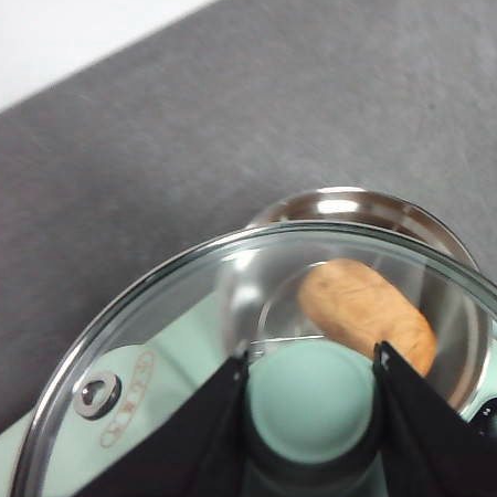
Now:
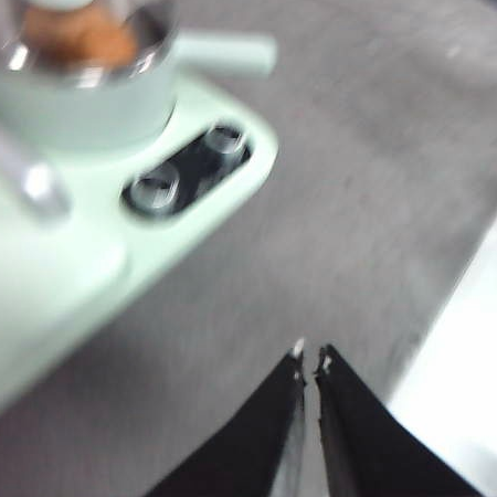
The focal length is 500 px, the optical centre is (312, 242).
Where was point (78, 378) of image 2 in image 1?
out of view
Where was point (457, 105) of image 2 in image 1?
out of view
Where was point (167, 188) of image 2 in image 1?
out of view
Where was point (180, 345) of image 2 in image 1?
out of view
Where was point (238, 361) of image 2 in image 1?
out of view
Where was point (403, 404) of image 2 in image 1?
out of view
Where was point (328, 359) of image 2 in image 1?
on the gripper
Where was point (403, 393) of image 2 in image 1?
out of view
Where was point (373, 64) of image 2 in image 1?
out of view
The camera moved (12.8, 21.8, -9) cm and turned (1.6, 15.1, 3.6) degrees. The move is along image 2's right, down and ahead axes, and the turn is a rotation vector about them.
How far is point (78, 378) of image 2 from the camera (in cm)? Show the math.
Same point in image 1: out of view, so can't triangulate
Depth by eye ~ 36.7 cm
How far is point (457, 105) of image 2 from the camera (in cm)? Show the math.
Same point in image 1: out of view, so can't triangulate
Depth by eye ~ 66.2 cm
